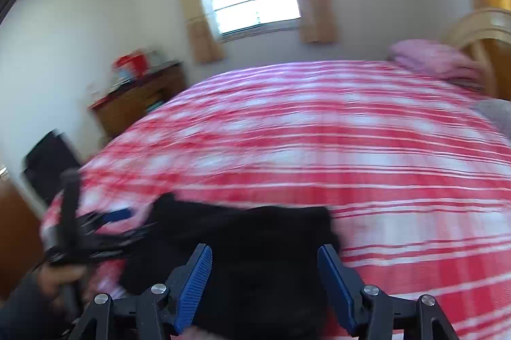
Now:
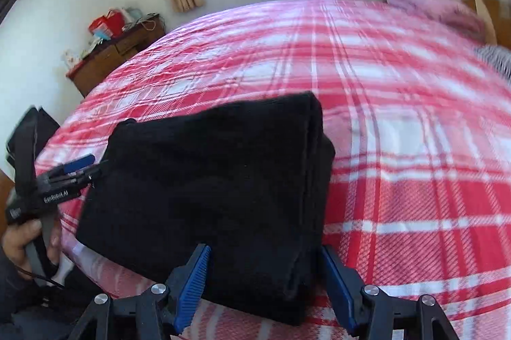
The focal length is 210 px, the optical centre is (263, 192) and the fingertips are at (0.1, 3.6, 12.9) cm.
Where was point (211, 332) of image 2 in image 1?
out of view
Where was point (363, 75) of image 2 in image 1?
[369, 164]
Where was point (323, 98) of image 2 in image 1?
[334, 192]
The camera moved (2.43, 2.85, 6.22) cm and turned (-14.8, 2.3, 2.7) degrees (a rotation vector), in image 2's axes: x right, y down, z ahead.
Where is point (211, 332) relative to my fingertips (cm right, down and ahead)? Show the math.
Same point in image 1: out of view, so can't triangulate
Depth by eye ≈ 11.7 cm
Right of the camera ≈ -3.6 cm
Down from the camera ≈ 9.6 cm
From the fingertips = (right, down, depth) - fingertips = (-3.6, 9.6, 11.7) - (0.1, 3.6, 12.9) = (-3.7, 6.0, -1.2) cm
Between the fingers? no
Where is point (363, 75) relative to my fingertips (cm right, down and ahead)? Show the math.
Same point in image 1: (369, 164)
Lens distortion: too large to triangulate
Depth by eye ≈ 22.6 cm
Right of the camera ≈ 13.4 cm
Down from the camera ≈ -15.6 cm
From the fingertips = (right, down, depth) - fingertips = (13.4, -15.6, 22.6) - (0.1, 3.6, 12.9) = (13.3, -19.2, 9.7) cm
Between the fingers? no
